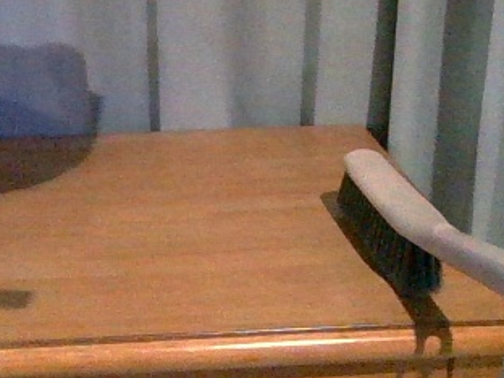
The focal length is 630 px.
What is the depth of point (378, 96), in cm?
75.8
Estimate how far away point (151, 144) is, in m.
0.853
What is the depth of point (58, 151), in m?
0.748
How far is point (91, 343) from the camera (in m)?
0.435
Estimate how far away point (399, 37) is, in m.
0.724
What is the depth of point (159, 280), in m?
0.529
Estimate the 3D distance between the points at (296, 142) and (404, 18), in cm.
20.8
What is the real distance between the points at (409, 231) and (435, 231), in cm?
2.0
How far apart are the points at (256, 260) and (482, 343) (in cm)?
20.6
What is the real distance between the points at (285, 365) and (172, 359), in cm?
8.1
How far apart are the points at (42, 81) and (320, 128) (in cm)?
36.9
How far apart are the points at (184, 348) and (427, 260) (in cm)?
18.5
